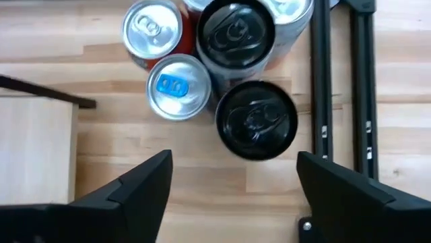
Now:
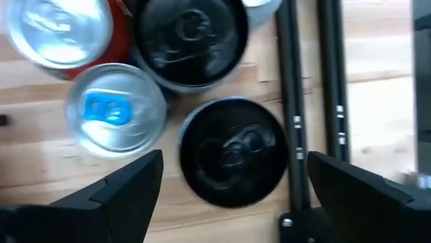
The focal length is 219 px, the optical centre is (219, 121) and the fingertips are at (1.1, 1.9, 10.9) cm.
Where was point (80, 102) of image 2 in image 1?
[155, 80]
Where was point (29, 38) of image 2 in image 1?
[130, 38]
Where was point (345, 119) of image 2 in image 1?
[373, 133]
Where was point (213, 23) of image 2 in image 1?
[251, 29]
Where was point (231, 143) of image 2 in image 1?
[255, 111]
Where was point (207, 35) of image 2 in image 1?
[246, 37]
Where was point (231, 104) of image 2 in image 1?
[258, 86]
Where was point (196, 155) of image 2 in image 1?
[228, 118]
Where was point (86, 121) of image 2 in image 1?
[158, 92]
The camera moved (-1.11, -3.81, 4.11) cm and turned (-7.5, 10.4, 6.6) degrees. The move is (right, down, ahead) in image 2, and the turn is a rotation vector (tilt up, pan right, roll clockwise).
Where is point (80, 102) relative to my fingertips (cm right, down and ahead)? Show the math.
In image 1: (155, 80)
Lens distortion: small
With the camera's turn undone = (155, 80) rotated by (7.5, -10.4, -6.6) degrees = (99, 56)
Shift in y = 56 − 102 = -46 px
Pixels from centre = 56 − 121 = -65 px
Depth = (focal length × move down − pixels from centre × move ahead) ÷ shift = (219 × (-3.81) − (-65) × 4.11) ÷ (-46) = (-834.39 − (-267.15)) ÷ (-46) = -567.24 ÷ (-46) = 12.3 cm
Right of the camera = (x − centre x) × depth ÷ focal length = (80 − 219) × 12.3 ÷ 219 = -7.8 cm
Down from the camera = (y − centre y) × depth ÷ focal length = (102 − 121) × 12.3 ÷ 219 = -1.1 cm
Offset = (right, down, depth) − fingertips = (-7.8, -1.1, 12.3) − (1.1, 1.9, 10.9) = (-8.9, -3.0, 1.4) cm
Between the fingers? no
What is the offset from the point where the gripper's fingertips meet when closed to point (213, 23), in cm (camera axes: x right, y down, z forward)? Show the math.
In image 1: (251, 29)
Lens distortion: small
With the camera's turn undone = (251, 29) rotated by (7.5, -10.4, -6.6) degrees = (199, -7)
Shift in y = -7 − 23 = -30 px
Pixels from centre = -7 − 121 = -128 px
Depth = (focal length × move down − pixels from centre × move ahead) ÷ shift = (219 × (-3.81) − (-128) × 4.11) ÷ (-30) = (-834.39 − (-526.08)) ÷ (-30) = -308.31 ÷ (-30) = 10.3 cm
Right of the camera = (x − centre x) × depth ÷ focal length = (213 − 219) × 10.3 ÷ 219 = -0.3 cm
Down from the camera = (y − centre y) × depth ÷ focal length = (23 − 121) × 10.3 ÷ 219 = -4.6 cm
Offset = (right, down, depth) − fingertips = (-0.3, -4.6, 10.3) − (1.1, 1.9, 10.9) = (-1.4, -6.5, -0.6) cm
Between the fingers? no
